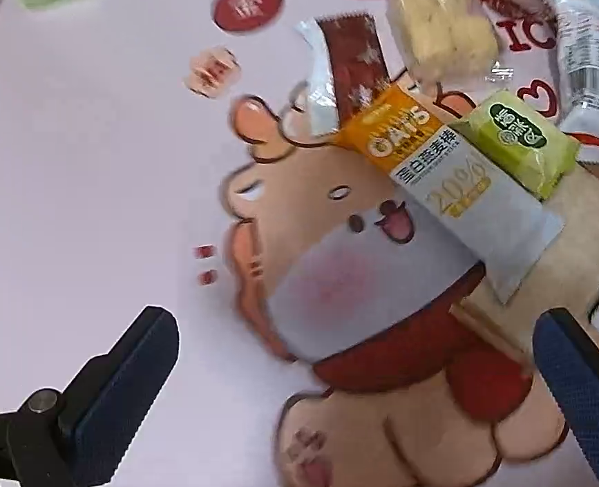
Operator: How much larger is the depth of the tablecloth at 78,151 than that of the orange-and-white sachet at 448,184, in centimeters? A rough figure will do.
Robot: 6
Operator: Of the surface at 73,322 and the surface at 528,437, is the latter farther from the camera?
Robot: No
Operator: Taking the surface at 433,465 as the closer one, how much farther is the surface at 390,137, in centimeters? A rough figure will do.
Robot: 3
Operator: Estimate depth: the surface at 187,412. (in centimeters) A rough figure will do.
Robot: 20
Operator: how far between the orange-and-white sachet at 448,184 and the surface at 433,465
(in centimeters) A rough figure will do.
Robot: 14
